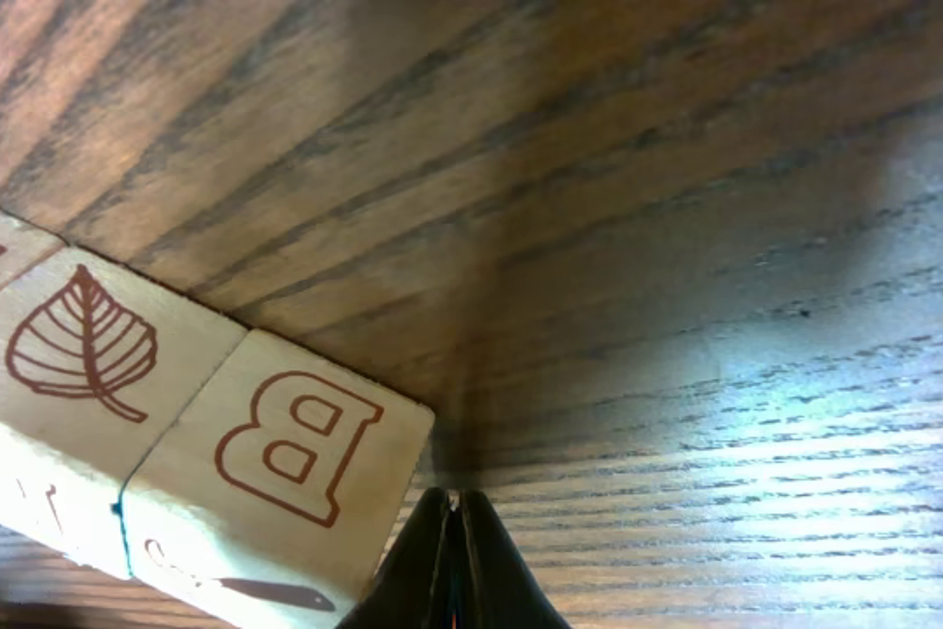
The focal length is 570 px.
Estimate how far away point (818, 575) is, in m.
0.09
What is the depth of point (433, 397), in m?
0.09
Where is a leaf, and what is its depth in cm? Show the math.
Location: (81, 352)
Edges: (61, 395), (134, 313)
Apparent size = sqrt((134 - 61)**2 + (395 - 313)**2) = 110 px
True size ~ 1.4 cm
Distance = focal length * true size / apparent size = 570 * 1.4 / 110 = 7.3 cm
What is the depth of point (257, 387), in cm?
8.0
